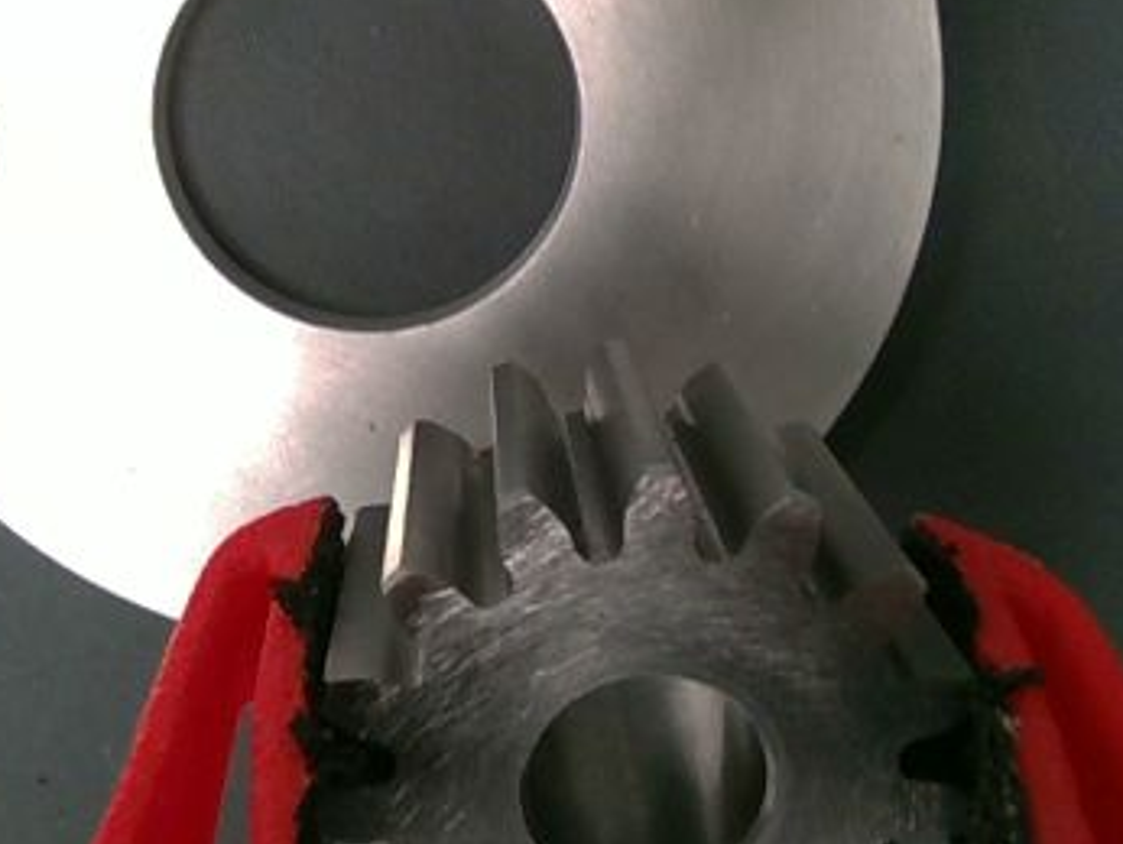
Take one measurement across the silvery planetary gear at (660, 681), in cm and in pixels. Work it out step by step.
Physical span ≈ 3.9 cm
Opposite edges: (329, 681), (962, 681)
Span in pixels = 962 - 329 = 633 px
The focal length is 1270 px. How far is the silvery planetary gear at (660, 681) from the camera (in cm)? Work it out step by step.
Depth = focal length · physical span / span in pixels = 1270 · 3.9 / 633 = 7.8 cm
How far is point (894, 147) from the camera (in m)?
0.150
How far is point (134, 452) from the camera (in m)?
0.155
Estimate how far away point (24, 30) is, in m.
0.144
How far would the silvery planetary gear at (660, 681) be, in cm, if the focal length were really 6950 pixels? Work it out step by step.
Depth = focal length · physical span / span in pixels = 6950 · 3.9 / 633 = 42.8 cm
